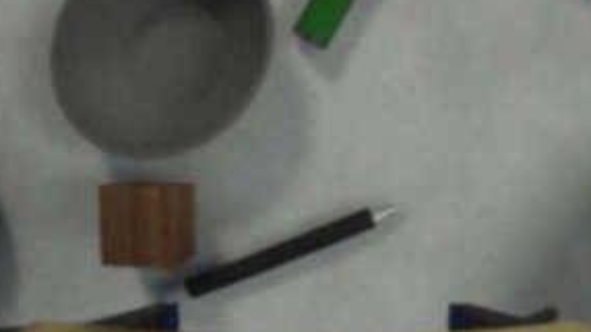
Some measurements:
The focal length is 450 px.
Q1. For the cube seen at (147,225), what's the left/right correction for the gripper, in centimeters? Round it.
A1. Left 7 cm.

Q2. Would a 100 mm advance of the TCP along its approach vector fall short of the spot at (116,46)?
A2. Nope.

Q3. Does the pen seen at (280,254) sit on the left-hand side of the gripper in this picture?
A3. Yep.

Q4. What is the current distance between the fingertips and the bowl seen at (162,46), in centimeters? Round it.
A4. 15 cm.

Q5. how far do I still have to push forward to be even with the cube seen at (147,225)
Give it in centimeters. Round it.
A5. 3 cm.

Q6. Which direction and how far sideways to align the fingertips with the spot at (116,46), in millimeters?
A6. Left 96 mm.

